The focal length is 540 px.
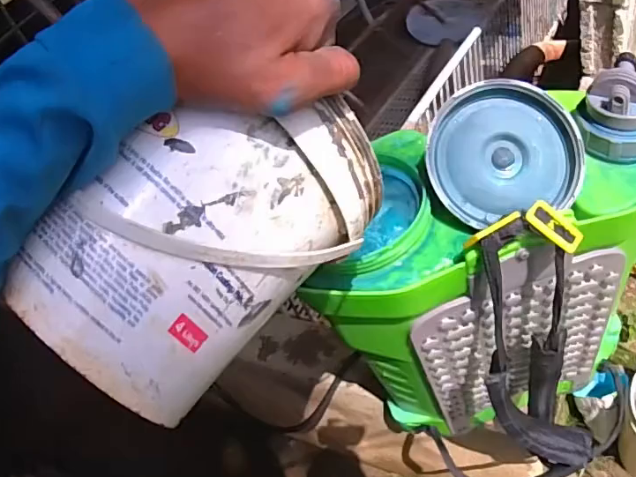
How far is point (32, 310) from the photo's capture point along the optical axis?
0.234 metres

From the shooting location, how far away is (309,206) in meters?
0.289

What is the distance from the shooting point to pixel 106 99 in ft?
0.669

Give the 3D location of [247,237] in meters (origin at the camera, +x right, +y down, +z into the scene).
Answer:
(-0.036, -0.001, 0.271)

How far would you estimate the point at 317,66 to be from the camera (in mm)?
240

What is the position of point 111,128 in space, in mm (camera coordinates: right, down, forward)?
(-89, -50, 218)

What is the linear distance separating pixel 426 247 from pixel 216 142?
238 millimetres

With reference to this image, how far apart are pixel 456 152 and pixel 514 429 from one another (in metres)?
0.291

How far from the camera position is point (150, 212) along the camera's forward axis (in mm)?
250

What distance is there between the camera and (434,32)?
2.235 metres

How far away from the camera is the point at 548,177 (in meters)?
0.427

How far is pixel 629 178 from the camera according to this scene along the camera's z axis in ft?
1.371

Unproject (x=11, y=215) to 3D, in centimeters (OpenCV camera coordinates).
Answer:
(-12.8, -1.6, 19.9)

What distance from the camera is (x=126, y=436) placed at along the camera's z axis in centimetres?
161.4
